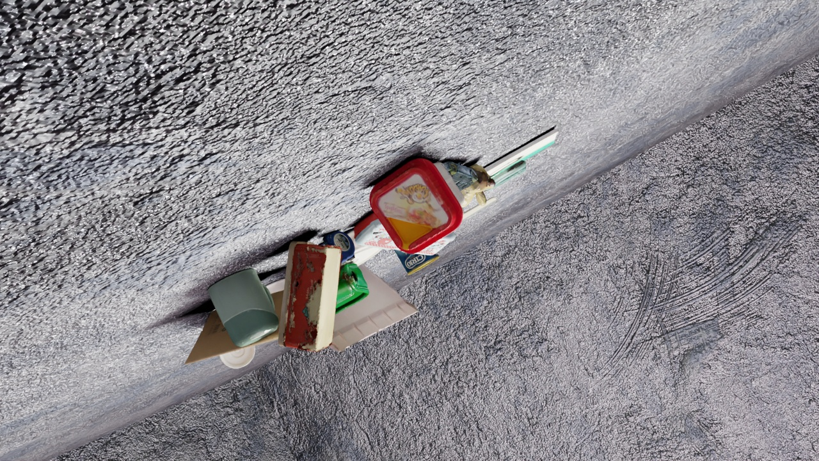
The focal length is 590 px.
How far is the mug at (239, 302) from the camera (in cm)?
97.1
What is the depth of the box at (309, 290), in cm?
94.0
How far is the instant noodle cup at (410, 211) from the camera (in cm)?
87.2
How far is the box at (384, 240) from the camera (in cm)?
108.5
